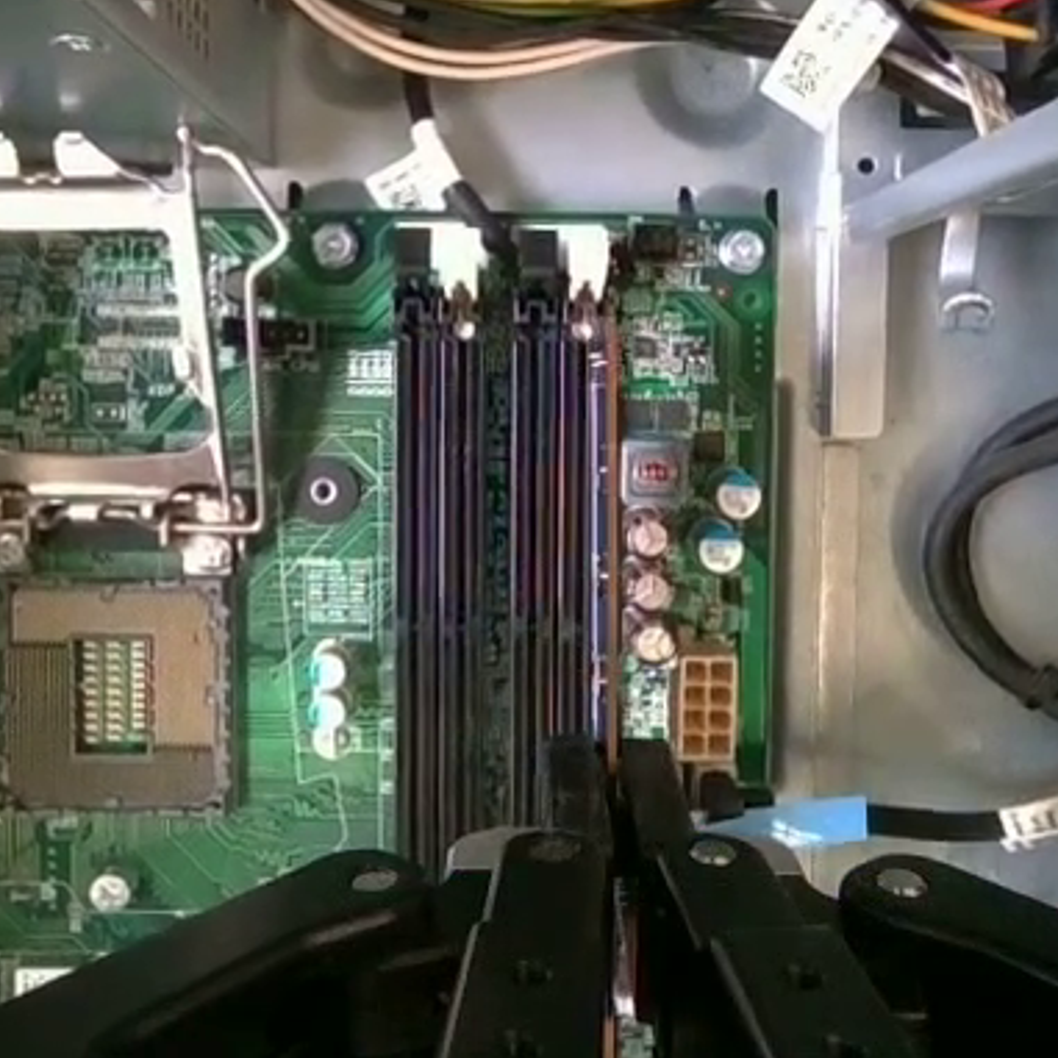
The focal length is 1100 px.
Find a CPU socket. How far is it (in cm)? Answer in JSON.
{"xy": [104, 684], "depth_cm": 19.4}
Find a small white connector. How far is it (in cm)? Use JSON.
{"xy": [706, 706], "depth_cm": 18.8}
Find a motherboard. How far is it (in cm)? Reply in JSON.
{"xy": [65, 590], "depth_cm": 19.2}
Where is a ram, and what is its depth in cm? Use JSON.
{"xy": [609, 590], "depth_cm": 18.4}
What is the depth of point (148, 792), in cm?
19.5
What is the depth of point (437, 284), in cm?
18.4
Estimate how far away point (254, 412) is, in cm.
18.2
